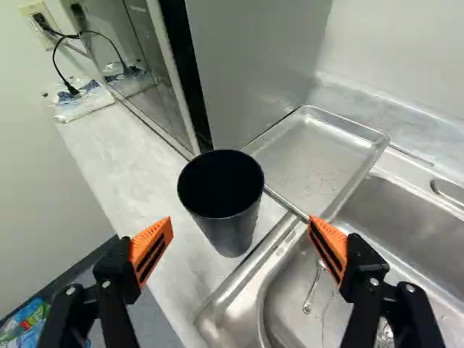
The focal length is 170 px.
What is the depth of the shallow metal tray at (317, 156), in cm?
39.6
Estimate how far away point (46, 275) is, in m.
0.876
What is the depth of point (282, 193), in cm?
34.4
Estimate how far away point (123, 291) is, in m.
0.107
